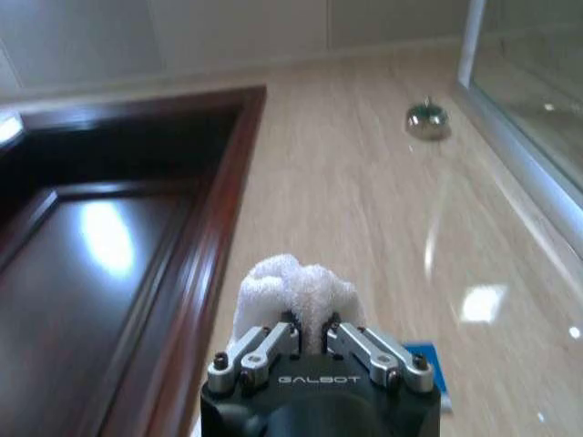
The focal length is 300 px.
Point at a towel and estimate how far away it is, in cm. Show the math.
Location: (291, 282)
Opposite edges: (236, 299), (361, 308)
Size in pixels = √((361 - 236)² + (308 - 299)²) = 125 px
True size ≈ 8.7 cm
Depth = focal length · true size / size in pixels = 300 · 8.7 / 125 = 20.9 cm
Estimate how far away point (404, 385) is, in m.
0.13
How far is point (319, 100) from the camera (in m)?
0.85
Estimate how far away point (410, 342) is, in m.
0.35
